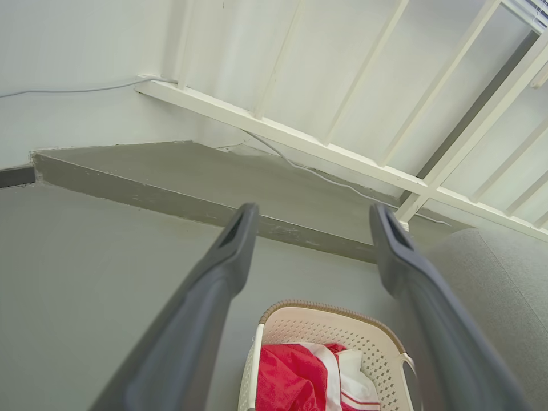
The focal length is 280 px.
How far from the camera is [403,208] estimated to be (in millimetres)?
942

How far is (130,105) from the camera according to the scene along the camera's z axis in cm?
68.1

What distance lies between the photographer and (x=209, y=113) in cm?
70.3

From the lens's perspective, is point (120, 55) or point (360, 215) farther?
point (360, 215)

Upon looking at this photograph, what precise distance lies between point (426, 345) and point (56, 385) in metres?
0.555

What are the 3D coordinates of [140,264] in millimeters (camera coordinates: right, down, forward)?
(-277, 122, 608)

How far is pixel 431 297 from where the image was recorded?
6.7 cm

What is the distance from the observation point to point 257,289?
0.660 metres

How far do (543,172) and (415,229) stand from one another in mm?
526

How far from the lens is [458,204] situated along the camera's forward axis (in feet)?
2.940

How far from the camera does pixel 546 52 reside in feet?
1.943

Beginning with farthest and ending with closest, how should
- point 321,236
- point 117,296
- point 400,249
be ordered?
point 321,236
point 117,296
point 400,249

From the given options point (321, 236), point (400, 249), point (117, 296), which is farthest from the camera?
point (321, 236)

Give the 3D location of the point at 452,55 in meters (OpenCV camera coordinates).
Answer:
(0.439, -0.373, 0.621)

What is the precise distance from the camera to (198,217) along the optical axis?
0.738 meters

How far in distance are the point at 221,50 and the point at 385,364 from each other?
2.703 ft

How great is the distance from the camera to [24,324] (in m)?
0.463

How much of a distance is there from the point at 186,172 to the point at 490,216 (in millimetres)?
1044

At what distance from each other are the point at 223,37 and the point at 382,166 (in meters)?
0.563

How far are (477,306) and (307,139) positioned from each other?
1.800 feet

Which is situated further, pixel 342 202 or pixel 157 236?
pixel 342 202

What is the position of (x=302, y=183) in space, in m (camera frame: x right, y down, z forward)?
(0.096, -0.076, 0.935)

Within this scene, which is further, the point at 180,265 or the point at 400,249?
the point at 180,265
